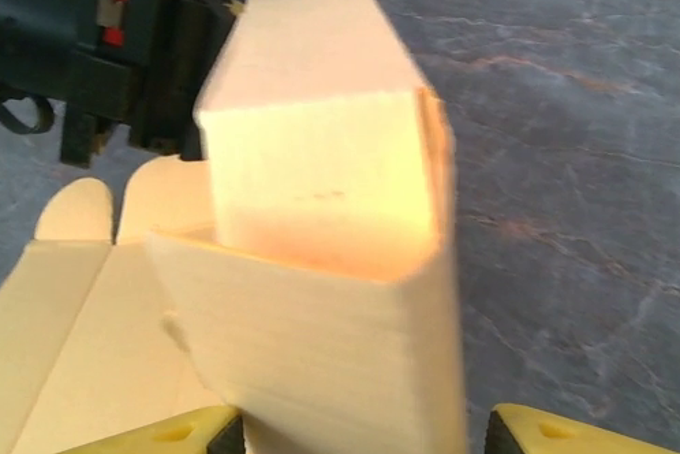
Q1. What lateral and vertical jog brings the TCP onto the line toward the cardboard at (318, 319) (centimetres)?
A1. Left: 0.6 centimeters, up: 2.9 centimeters.

